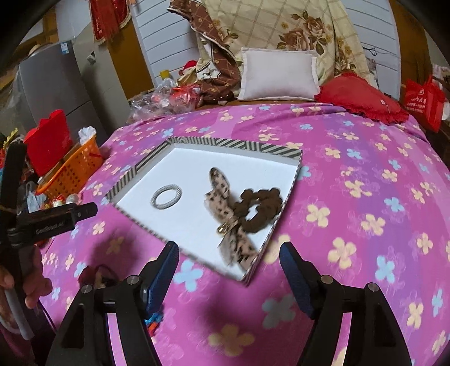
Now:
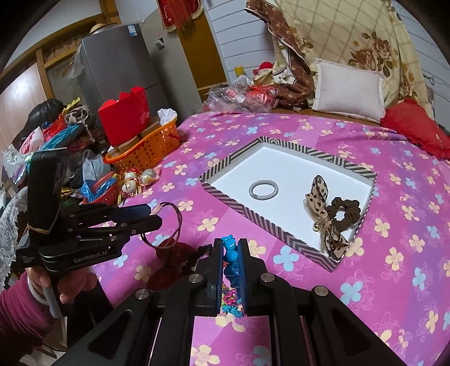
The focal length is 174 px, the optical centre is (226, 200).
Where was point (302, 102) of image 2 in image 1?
[227, 94]
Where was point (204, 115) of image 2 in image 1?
[129, 126]
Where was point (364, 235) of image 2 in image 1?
[292, 231]
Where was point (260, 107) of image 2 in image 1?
[182, 108]
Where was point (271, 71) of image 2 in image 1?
[195, 68]
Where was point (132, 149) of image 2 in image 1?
[55, 176]
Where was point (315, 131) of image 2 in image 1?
[234, 119]
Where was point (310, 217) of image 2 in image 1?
[215, 219]
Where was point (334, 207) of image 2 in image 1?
[243, 203]
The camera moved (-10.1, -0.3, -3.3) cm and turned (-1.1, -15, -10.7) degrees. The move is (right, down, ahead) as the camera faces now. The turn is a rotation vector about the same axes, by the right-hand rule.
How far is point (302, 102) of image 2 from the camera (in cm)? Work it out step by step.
Match in image 1: (227, 94)
Lens distortion: too large to triangulate
Depth by eye ≈ 74.8 cm
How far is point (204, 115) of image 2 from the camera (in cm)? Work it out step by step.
Match in image 1: (129, 126)
Lens distortion: too large to triangulate
Depth by eye ≈ 88.0 cm
